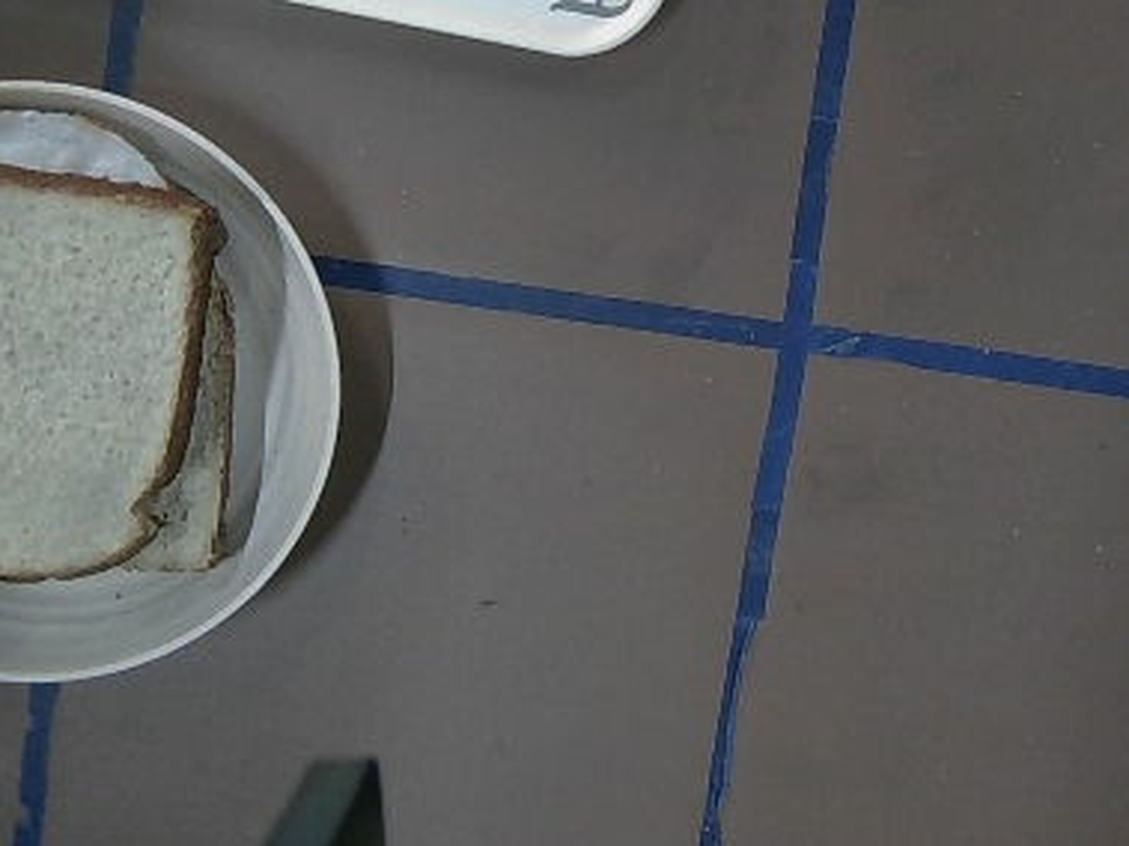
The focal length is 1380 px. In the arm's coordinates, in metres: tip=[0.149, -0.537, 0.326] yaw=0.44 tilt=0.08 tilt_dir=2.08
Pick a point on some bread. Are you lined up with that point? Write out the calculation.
Bread: at (28, 305)
Spot straight below the gripper: (738, 439)
Error right in the image ~ -0.232 m
Error up in the image ~ 0.052 m
Image right, in the arm's axes = (cos(yaw), sin(yaw)) = (cos(0.44), sin(0.44)) = (0.905, 0.426)
Image up, in the arm's axes = (-sin(yaw), cos(yaw)) = (-0.426, 0.905)
Move = error right * image right + error up * image up = -0.232 * (0.905, 0.426) + 0.052 * (-0.426, 0.905) = (-0.232, -0.052) m
Target = tip + move = (0.149, -0.537) + (-0.232, -0.052) = (-0.083, -0.589) m
Length of the move = sqrt((-0.232)**2 + (-0.052)**2) = 0.238 m
Lined up (within 0.02 m)? 0.238 >= 0.02, so no
